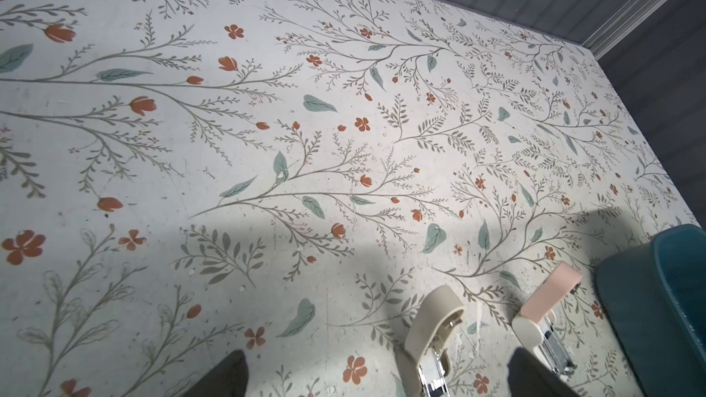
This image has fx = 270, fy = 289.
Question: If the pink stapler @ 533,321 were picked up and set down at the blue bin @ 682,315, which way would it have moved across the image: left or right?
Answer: right

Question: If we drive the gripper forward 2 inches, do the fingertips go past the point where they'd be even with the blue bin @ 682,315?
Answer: No

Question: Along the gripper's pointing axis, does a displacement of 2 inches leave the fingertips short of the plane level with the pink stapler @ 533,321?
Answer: Yes

